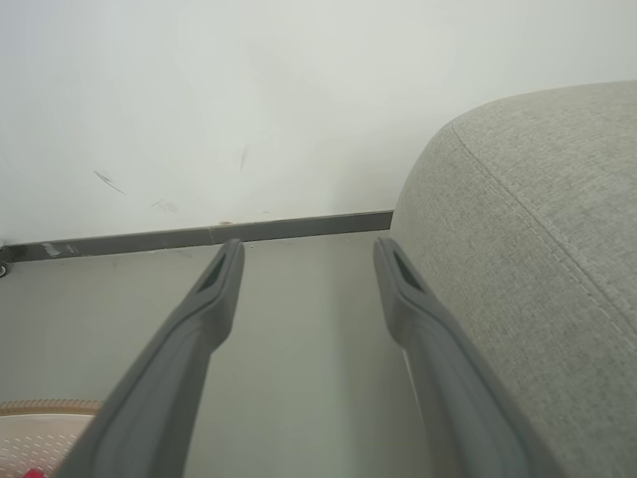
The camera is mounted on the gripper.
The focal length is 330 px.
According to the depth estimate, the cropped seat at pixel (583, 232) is 16 cm from the camera.
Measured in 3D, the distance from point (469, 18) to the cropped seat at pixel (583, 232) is 45 cm.
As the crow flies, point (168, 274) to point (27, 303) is 29 cm.
